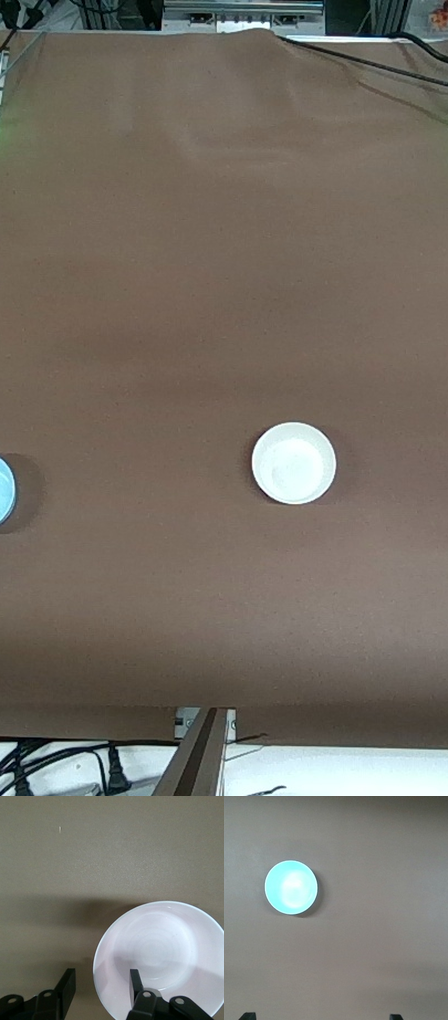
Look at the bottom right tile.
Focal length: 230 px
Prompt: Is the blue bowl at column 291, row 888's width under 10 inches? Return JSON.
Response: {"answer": true}

